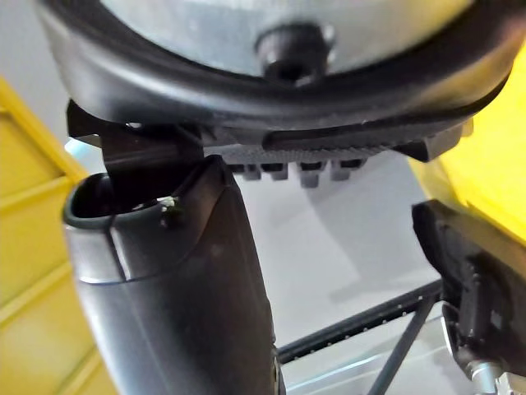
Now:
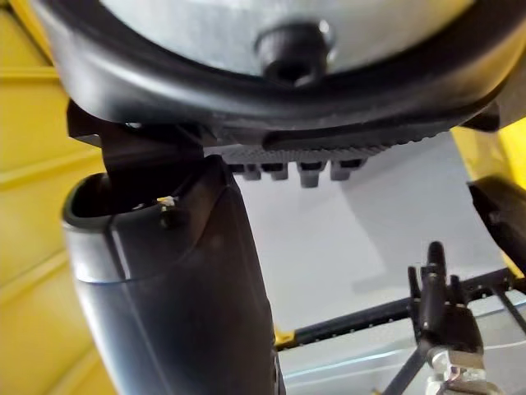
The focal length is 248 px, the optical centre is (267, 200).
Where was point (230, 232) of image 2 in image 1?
on the gripper
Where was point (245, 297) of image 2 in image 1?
on the gripper
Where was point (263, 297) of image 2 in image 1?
on the gripper
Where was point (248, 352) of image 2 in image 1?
on the gripper
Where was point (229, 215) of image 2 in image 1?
on the gripper
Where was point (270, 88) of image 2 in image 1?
on the gripper
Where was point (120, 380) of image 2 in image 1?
on the gripper
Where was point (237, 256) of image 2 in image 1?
on the gripper
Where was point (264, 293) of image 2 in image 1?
on the gripper
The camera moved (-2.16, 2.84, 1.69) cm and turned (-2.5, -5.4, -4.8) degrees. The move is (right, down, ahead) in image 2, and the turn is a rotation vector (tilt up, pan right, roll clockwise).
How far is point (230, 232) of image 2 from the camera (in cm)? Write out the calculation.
Match in image 1: it moves with the camera, so can't triangulate
Estimated depth ≈ 7.2 cm
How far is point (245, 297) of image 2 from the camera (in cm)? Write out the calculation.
Match in image 1: it moves with the camera, so can't triangulate
Estimated depth ≈ 7.6 cm
